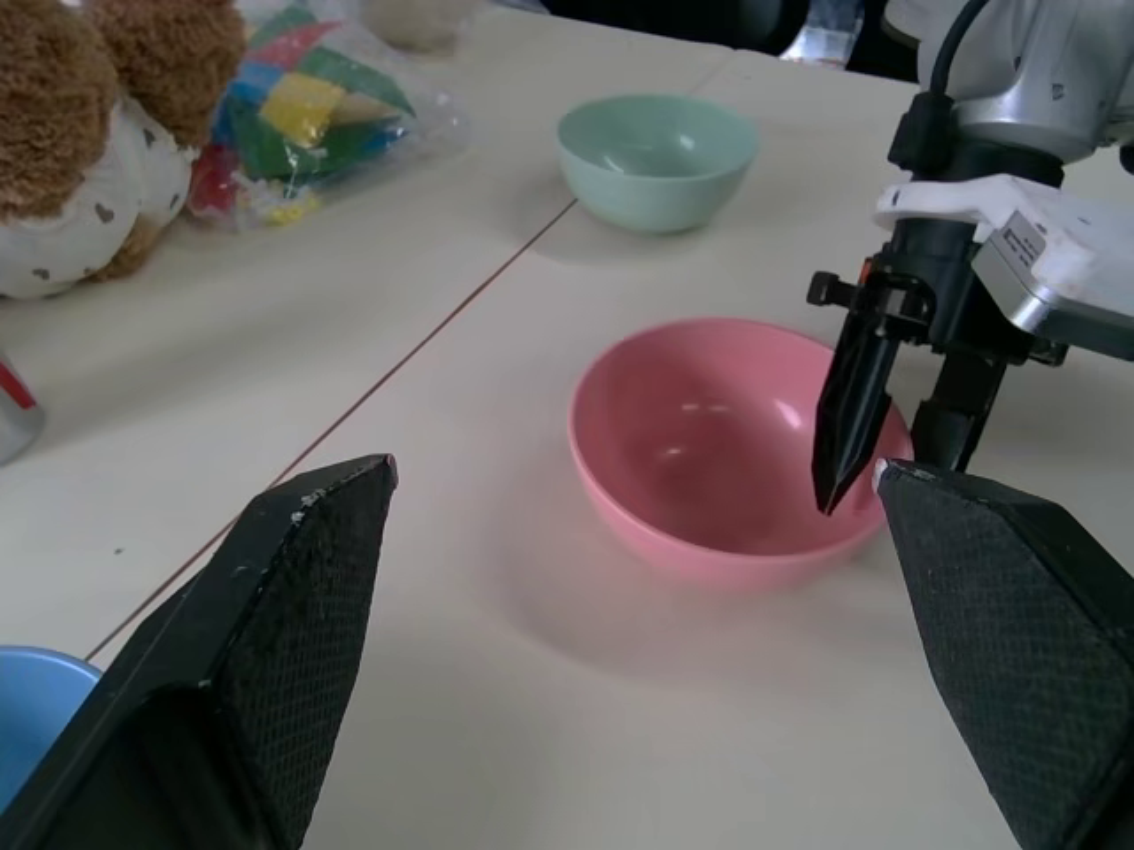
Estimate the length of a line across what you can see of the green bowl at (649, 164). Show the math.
True span ≈ 10.8 cm
Edge pixels: (560, 164), (750, 164)
Apparent span = 750 − 560 = 190 px
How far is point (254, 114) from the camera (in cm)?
41.5
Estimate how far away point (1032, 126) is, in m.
0.21
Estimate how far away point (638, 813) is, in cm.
20.2
